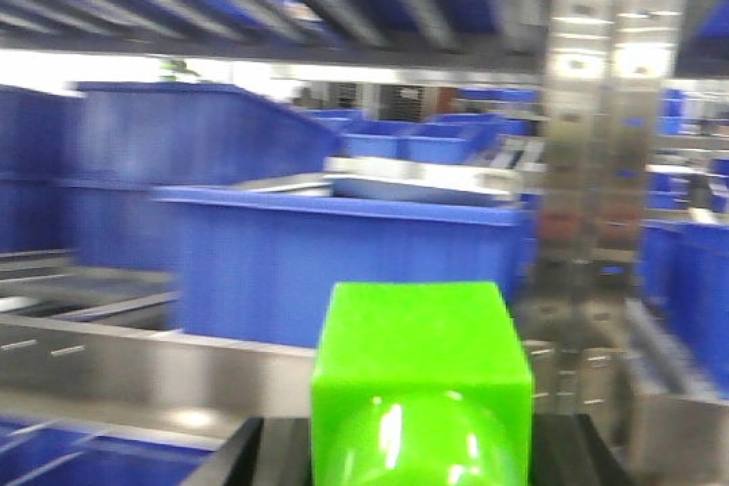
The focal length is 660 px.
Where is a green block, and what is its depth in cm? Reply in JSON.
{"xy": [422, 367], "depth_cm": 9.5}
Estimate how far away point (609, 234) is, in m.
0.67
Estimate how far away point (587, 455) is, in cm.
10.3
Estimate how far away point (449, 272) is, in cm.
64.3
